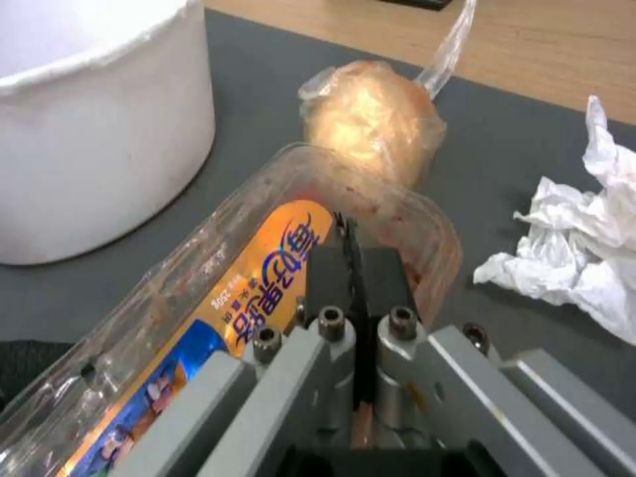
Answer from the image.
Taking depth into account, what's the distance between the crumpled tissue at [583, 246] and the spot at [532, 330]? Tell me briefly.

About 42 millimetres apart.

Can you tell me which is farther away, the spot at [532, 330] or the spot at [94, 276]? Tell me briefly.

The spot at [94, 276].

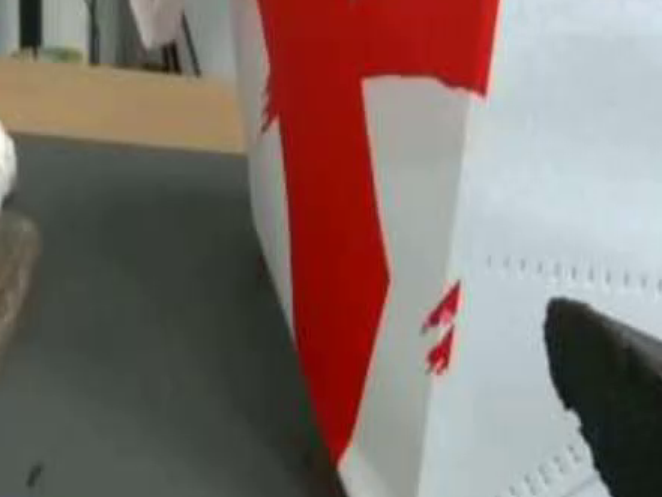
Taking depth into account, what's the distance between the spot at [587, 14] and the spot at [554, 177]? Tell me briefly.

About 35 millimetres apart.

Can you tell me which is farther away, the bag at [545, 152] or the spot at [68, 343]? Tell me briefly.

The spot at [68, 343].

